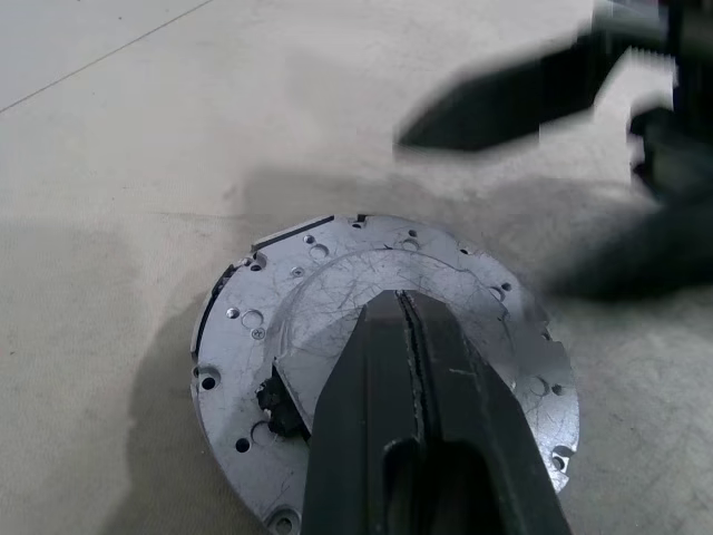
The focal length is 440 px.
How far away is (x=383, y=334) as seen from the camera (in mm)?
71

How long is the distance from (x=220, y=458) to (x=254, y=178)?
0.399 ft

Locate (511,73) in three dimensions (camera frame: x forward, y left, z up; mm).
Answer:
(130, -48, 61)

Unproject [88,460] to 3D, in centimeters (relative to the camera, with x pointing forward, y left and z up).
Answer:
(11.4, 7.2, -5.1)

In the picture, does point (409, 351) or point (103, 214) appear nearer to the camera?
point (409, 351)

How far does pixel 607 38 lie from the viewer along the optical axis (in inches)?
5.06

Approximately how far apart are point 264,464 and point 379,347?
4.2 cm

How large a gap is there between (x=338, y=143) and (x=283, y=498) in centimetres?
15.5

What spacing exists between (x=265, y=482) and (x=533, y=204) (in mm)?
162

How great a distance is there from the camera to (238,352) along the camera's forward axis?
0.338ft

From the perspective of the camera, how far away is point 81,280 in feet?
0.471

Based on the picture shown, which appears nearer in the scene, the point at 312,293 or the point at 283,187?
the point at 312,293

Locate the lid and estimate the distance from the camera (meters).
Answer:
(335, 290), 0.112 meters

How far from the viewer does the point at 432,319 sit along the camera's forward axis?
2.99 inches

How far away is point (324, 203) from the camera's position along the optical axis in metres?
0.179

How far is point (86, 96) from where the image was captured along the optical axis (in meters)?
0.196

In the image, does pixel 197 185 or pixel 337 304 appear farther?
pixel 197 185

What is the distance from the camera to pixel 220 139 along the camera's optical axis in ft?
0.627
